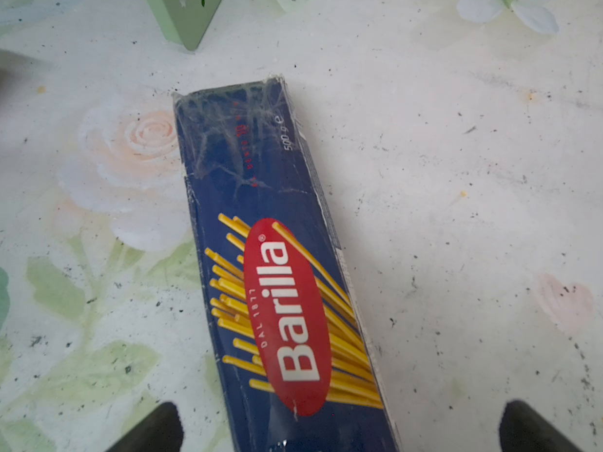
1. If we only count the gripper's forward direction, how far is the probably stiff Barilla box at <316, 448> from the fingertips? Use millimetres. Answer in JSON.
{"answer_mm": 19}
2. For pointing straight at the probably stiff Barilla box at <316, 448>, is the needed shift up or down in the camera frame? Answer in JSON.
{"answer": "down"}
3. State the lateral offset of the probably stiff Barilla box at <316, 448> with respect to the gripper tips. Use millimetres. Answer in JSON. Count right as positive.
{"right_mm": -8}
